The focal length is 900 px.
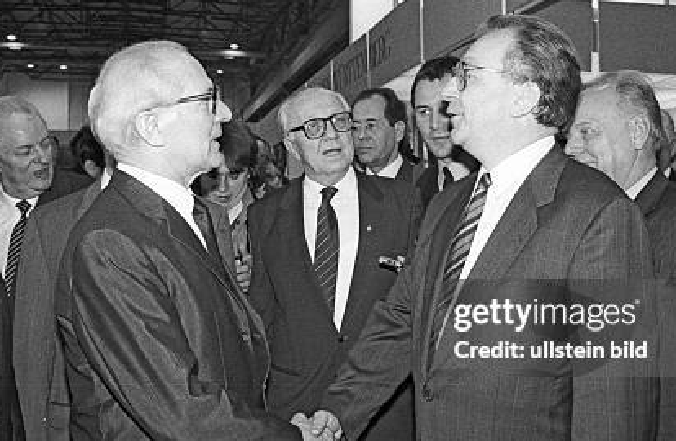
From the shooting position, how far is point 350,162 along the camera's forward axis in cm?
335

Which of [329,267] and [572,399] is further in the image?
[329,267]

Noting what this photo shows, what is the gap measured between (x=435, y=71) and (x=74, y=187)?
173cm

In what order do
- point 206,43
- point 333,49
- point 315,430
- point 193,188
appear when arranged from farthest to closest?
1. point 206,43
2. point 333,49
3. point 193,188
4. point 315,430

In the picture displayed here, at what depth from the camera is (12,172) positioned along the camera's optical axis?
364 cm

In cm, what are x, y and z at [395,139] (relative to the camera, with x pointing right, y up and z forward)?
(32, 44, 488)

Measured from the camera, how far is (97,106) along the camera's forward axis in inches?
82.8

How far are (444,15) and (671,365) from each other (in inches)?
130

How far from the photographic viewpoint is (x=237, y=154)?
4.44m

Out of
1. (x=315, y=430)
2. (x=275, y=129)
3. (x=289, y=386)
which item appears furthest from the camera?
(x=275, y=129)

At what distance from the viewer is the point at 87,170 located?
4783 mm

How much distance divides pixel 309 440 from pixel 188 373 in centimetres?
45

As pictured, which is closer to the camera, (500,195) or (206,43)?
(500,195)

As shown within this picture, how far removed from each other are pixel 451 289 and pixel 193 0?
63.6 ft

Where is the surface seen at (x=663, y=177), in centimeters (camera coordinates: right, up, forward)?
(95, 13, 259)

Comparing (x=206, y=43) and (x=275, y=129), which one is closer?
(x=275, y=129)

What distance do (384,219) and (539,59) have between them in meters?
1.24

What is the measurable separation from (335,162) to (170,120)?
129cm

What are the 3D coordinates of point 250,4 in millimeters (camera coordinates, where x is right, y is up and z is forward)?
(-1962, 4861, 20135)

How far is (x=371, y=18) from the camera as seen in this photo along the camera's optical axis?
7793mm

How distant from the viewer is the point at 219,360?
6.59 ft

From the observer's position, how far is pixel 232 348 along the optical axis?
2065 mm

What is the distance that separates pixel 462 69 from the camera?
2.22m
